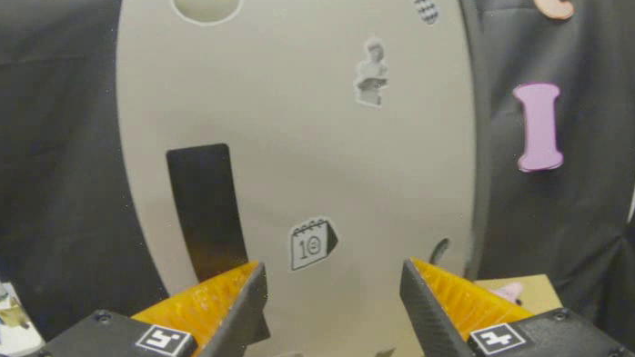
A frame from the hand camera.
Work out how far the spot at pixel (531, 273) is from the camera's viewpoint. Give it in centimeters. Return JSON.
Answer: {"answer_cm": 84.2}
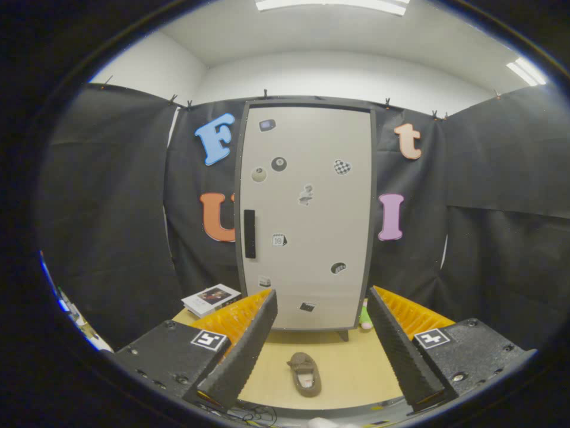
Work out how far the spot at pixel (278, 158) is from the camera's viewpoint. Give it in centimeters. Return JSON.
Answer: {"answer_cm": 48.4}
